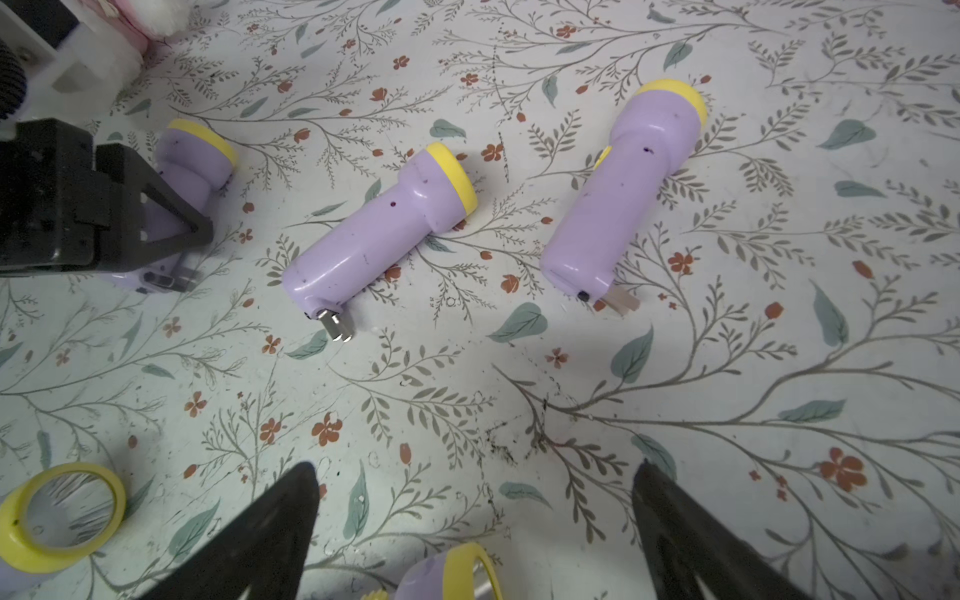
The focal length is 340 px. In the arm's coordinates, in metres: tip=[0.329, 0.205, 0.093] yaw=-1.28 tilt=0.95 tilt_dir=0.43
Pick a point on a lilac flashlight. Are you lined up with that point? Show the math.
Lilac flashlight: pixel (655, 132)
Where the gripper would land if it went straight down: (508, 482)
Error right in the image ≈ 0.090 m
Error up in the image ≈ 0.158 m
Image right, in the arm's axes = (cos(yaw), sin(yaw)) = (cos(-1.28), sin(-1.28)) = (0.287, -0.958)
Image up, in the arm's axes = (-sin(yaw), cos(yaw)) = (0.958, 0.287)
Move = error right × image right + error up × image up = 0.090 × (0.287, -0.958) + 0.158 × (0.958, 0.287) = (0.177, -0.041) m
New position = tip + move = (0.329, 0.205) + (0.177, -0.041) = (0.506, 0.164) m
Length of the move = √(0.177² + (-0.041)²) = 0.182 m
Lined up (within 0.02 m)? 0.182 ≥ 0.02, so no
